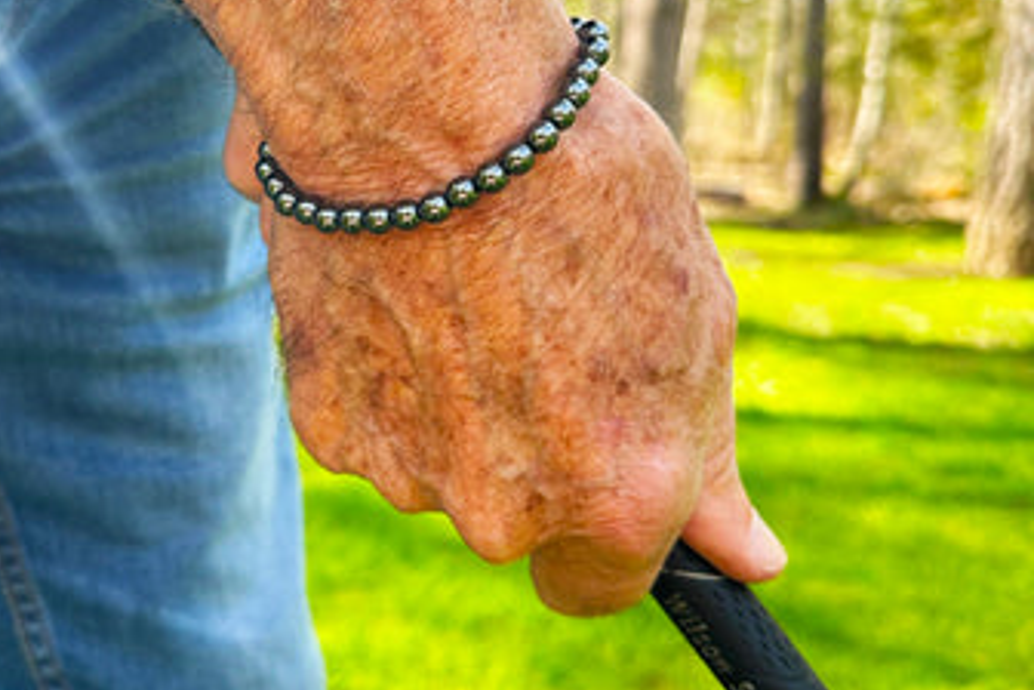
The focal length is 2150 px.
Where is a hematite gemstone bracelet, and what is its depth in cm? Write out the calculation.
Pixel: (463, 183)
Edges: (300, 223), (610, 53)
Span in the image = sqrt((610 - 300)**2 + (223 - 53)**2) = 354 px
Real span ~ 6.8 cm
Depth = focal length * real span / span in the image = 2150 * 6.8 / 354 = 41.3 cm
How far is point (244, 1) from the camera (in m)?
0.408
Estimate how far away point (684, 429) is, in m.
0.423
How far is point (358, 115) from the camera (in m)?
0.414
